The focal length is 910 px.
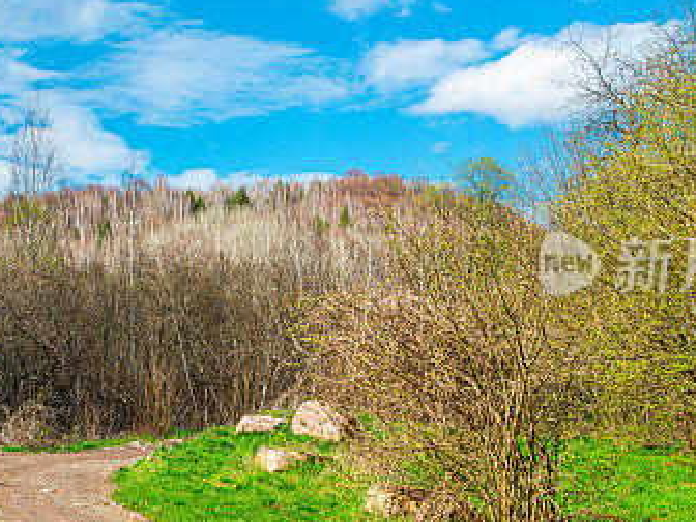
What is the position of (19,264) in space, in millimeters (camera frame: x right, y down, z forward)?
(-11451, 121, 30312)

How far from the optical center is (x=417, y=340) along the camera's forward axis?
32.2 ft

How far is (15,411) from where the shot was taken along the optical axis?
26.7m

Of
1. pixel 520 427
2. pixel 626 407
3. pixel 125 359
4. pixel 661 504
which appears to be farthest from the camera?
pixel 125 359

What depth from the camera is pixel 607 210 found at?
14.3 m

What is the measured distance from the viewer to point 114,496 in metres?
13.5

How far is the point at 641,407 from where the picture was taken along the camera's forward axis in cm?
1395

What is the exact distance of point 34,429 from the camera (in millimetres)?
24796

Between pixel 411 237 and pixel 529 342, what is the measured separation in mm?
1668

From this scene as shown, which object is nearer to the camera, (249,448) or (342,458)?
(342,458)

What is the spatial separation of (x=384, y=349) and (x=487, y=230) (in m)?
1.89

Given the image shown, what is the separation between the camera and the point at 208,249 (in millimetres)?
35261

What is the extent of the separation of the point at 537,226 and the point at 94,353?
735 inches

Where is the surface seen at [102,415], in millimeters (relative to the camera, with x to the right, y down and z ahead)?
(-8115, 5145, 29165)

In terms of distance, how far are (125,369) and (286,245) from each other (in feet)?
36.8

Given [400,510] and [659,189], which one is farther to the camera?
[659,189]

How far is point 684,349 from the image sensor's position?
41.8 ft

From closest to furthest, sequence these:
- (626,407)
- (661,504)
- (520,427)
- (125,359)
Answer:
1. (520,427)
2. (661,504)
3. (626,407)
4. (125,359)

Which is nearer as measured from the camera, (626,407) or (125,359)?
(626,407)

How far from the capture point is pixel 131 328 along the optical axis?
29984mm

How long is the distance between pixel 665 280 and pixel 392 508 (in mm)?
4655

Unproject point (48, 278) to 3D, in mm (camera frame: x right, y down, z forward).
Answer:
(-10317, 623, 30123)

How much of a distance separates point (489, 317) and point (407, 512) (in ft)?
8.14
